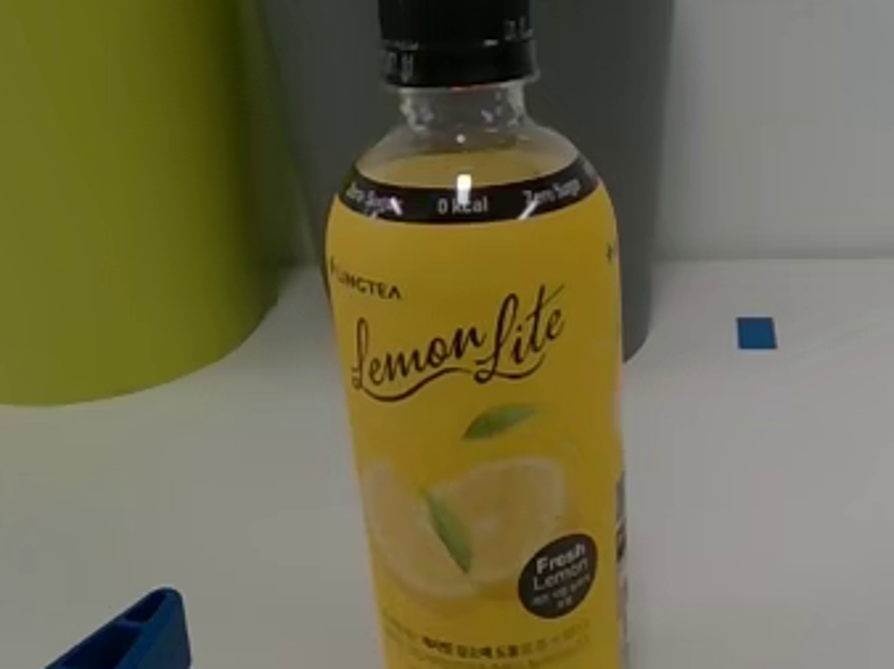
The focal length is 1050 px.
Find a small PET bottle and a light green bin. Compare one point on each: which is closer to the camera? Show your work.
Small PET bottle: pixel (482, 413), depth ~ 20.7 cm
Light green bin: pixel (83, 138), depth ~ 43.4 cm
Compare the depths: 20.7 < 43.4
Closer: small PET bottle
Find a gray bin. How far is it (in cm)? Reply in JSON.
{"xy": [607, 43], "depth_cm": 41.2}
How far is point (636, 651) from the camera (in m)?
0.32
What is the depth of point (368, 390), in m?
0.21
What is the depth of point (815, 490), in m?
0.39
